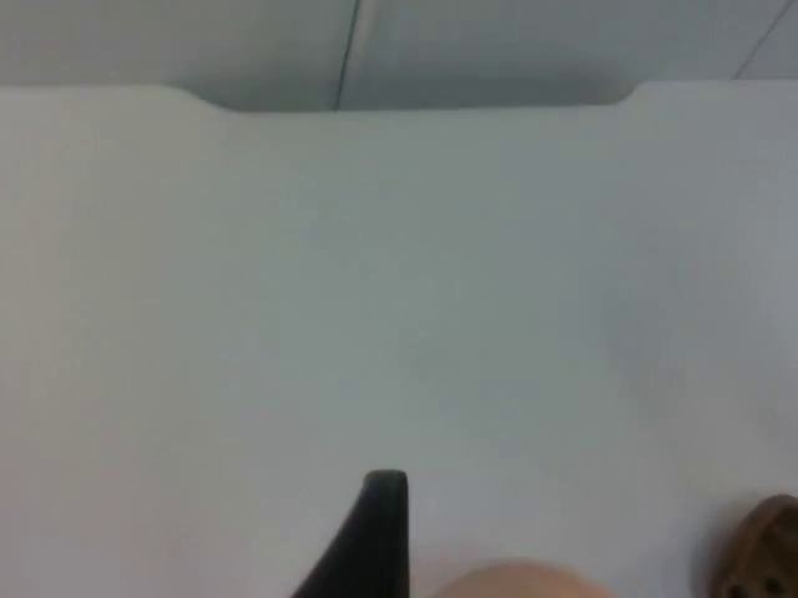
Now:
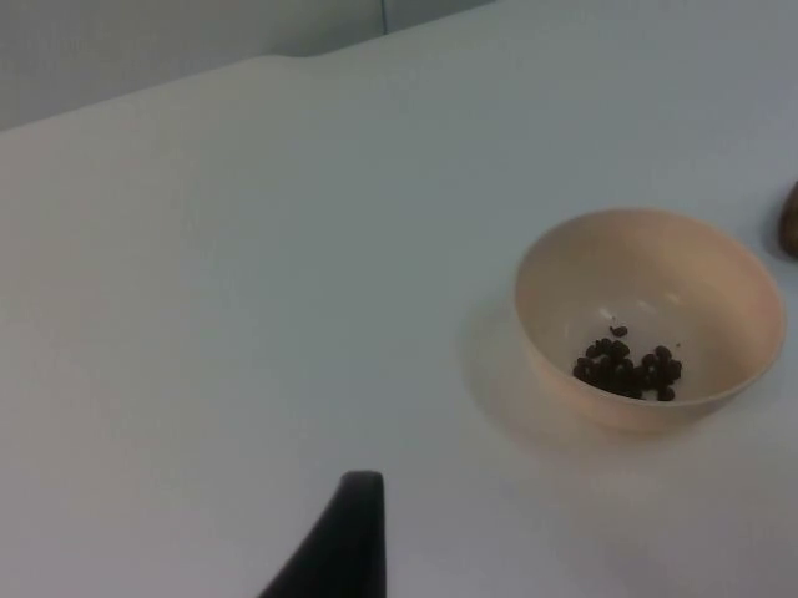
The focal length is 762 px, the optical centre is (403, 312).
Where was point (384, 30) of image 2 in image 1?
[336, 102]
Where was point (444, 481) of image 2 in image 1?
out of view
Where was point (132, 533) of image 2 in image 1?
out of view
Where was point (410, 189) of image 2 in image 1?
[296, 376]
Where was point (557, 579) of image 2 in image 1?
out of view
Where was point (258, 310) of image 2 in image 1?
[29, 532]
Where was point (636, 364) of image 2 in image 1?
out of view
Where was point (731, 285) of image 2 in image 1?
out of view
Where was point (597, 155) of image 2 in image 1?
[533, 389]
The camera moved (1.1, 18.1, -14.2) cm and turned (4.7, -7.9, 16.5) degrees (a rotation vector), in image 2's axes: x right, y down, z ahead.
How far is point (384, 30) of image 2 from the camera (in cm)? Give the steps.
In image 1: (336, 102)
Lens distortion: small
Corrected for the turn = (336, 102) rotated by (-4.7, 7.9, -16.5) degrees = (394, 180)
Parallax in y = 180 - 30 = 150 px
Pixels from centre = 180 - 312 = -132 px
Depth = (focal length * move down - pixels from centre * move ahead) / parallax = (762 * 18.1 - (-132) * (-14.2)) / 150 = (13792.2 - 1874.4) / 150 = 11917.8 / 150 = 79.5 cm
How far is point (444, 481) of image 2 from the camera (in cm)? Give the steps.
In image 1: out of view, so can't triangulate
Depth ~ 43.7 cm
